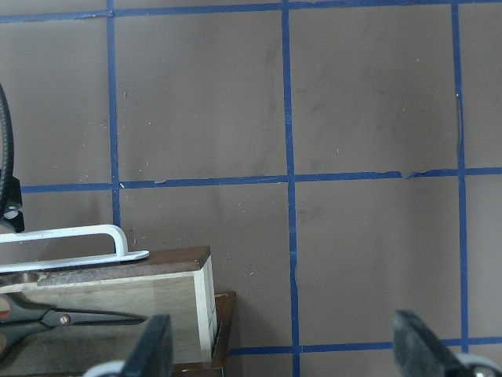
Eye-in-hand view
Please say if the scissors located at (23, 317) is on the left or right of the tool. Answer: The answer is left.
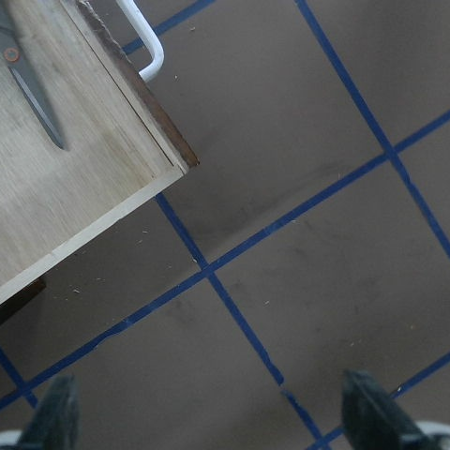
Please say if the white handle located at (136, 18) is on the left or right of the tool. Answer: The answer is left.
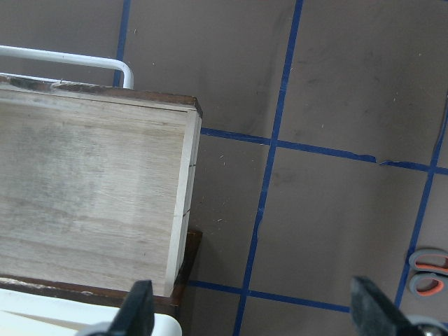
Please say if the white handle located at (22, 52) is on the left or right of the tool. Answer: The answer is left.
